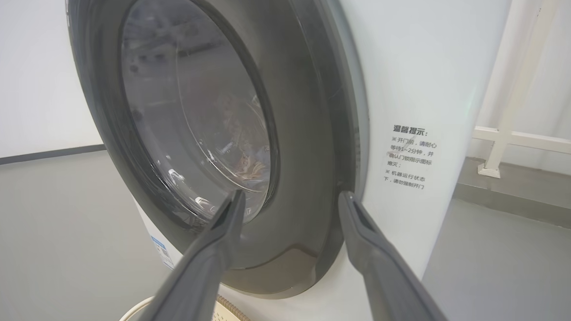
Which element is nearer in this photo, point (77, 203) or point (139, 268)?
point (139, 268)

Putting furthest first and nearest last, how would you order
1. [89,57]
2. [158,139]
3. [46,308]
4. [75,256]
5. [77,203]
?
[77,203] > [75,256] > [46,308] > [158,139] > [89,57]

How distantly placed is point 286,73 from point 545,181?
1.217 meters

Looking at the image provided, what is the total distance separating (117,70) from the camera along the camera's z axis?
357 mm

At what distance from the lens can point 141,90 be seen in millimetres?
381

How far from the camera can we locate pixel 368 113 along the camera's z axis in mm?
183

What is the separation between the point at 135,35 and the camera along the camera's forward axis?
31.5 centimetres

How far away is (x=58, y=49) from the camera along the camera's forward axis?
1.373 m

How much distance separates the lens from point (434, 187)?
0.173 meters

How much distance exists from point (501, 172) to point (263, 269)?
1113mm

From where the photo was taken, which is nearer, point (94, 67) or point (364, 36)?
point (364, 36)

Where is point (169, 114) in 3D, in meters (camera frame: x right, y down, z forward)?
(-0.198, -0.078, 0.411)

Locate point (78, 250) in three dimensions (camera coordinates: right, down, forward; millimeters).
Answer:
(-698, 303, 760)

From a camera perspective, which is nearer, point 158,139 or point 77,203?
point 158,139

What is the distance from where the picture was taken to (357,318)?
0.272 meters

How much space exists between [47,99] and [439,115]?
2047 mm

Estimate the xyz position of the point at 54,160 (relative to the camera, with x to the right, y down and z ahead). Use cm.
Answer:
(-148.7, -0.1, 148.3)

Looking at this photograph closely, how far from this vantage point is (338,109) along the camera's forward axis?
16.0 cm

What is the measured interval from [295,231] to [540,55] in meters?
1.067

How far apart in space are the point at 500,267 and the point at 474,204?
30.3 cm

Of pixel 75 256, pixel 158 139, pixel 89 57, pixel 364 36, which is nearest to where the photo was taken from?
pixel 364 36

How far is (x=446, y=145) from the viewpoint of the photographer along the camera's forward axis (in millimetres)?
159

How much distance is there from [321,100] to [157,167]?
36.5 cm
